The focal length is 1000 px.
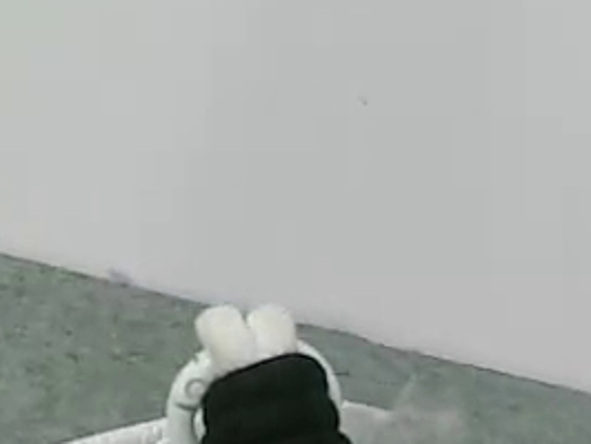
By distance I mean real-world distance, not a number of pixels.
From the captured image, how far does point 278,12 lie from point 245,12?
0.015 m

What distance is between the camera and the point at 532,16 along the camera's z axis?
1.532 ft

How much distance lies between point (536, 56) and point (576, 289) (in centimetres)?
13.3

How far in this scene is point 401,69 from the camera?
0.481 meters

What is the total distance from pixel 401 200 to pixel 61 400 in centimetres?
19.3

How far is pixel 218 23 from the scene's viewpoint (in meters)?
0.475

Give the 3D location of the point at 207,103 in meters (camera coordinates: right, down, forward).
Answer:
(-0.042, -0.057, 0.492)

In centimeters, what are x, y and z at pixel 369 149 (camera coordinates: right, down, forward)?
(3.7, -3.6, 49.9)

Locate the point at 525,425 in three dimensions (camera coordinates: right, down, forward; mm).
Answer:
(120, 106, 512)

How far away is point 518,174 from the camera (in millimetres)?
502

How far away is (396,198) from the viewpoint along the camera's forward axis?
511 millimetres

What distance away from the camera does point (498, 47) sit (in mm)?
474

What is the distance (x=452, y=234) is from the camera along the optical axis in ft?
1.701

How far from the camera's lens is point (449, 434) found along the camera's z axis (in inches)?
19.21

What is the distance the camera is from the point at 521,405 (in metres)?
0.528

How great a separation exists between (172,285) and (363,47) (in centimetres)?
16.2

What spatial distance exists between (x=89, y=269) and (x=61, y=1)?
0.455 feet

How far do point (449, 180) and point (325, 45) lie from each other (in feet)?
0.305

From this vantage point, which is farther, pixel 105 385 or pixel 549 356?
pixel 549 356
